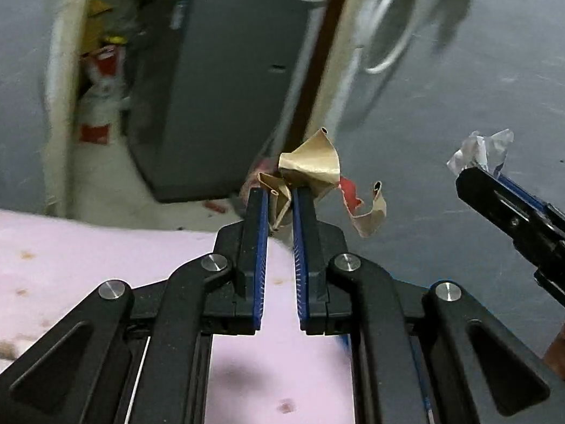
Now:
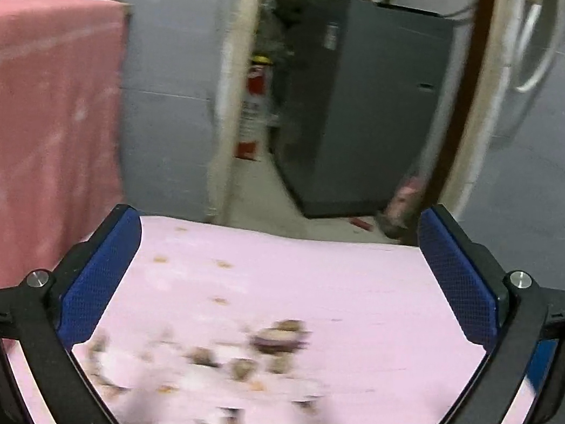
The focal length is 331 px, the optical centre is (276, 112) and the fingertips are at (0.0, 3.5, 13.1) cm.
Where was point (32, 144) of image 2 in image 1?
out of view
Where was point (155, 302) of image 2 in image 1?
out of view
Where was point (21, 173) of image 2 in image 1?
out of view
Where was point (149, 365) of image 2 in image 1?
out of view
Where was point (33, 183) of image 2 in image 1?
out of view
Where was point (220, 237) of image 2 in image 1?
[28, 227]
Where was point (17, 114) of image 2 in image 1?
out of view
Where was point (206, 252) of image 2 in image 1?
[12, 242]
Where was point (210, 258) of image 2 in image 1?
[15, 249]
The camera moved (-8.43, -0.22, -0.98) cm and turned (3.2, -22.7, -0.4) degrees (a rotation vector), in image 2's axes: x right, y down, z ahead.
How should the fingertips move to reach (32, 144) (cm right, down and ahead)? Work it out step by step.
Same point in image 1: out of view, so can't triangulate
Depth: about 24.9 cm
Right of the camera: about -23.1 cm
Down from the camera: about 3.0 cm
From the fingertips = (right, down, depth) - fingertips = (-23.1, 3.0, 24.9) - (0.0, 3.5, 13.1) = (-23.1, -0.5, 11.8) cm
Between the fingers? no
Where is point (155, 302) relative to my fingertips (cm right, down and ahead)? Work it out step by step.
Same point in image 1: out of view, so can't triangulate
Depth: about 24.3 cm
Right of the camera: about -10.6 cm
Down from the camera: about 16.7 cm
From the fingertips = (right, down, depth) - fingertips = (-10.6, 16.7, 24.3) - (0.0, 3.5, 13.1) = (-10.6, 13.2, 11.2) cm
Between the fingers? no
